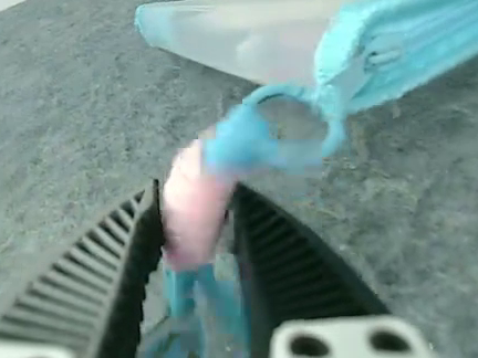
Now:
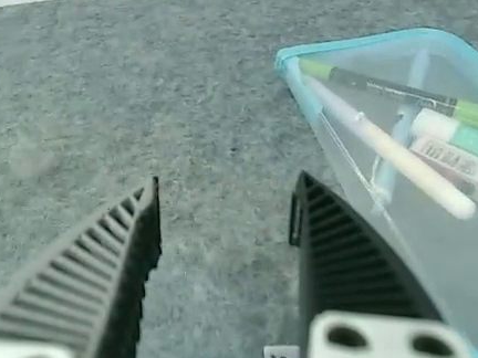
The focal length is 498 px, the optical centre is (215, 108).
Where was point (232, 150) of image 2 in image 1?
[127, 150]
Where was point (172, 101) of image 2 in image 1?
[56, 118]
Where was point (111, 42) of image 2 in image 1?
out of view
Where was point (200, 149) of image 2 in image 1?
[95, 160]
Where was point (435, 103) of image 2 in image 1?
moved
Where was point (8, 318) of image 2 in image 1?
on the gripper
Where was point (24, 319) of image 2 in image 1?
on the gripper
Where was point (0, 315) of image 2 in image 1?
on the gripper
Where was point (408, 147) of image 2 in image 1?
moved
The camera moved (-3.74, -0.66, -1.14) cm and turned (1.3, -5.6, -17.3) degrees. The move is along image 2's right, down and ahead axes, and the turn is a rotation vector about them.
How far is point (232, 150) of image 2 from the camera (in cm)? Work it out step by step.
In image 1: (127, 150)
Lens distortion: small
Corrected for the turn = (127, 150) rotated by (-1.3, 5.6, 17.3) degrees = (166, 140)
Shift in x = 166 - 232 = -66 px
Pixels from centre = 166 - 215 = -49 px
Depth = (focal length * move right - pixels from centre * move ahead) / shift = (498 * (-3.74) - (-49) * (-1.14)) / (-66) = (-1862.52 - 55.86) / (-66) = -1918.38 / (-66) = 29.1 cm
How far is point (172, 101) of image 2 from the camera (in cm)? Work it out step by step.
In image 1: (56, 118)
Lens distortion: small
Corrected for the turn = (56, 118) rotated by (-1.3, 5.6, 17.3) degrees = (110, 89)
Shift in x = 110 - 172 = -62 px
Pixels from centre = 110 - 215 = -105 px
Depth = (focal length * move right - pixels from centre * move ahead) / shift = (498 * (-3.74) - (-105) * (-1.14)) / (-62) = (-1862.52 - 119.7) / (-62) = -1982.22 / (-62) = 32.0 cm
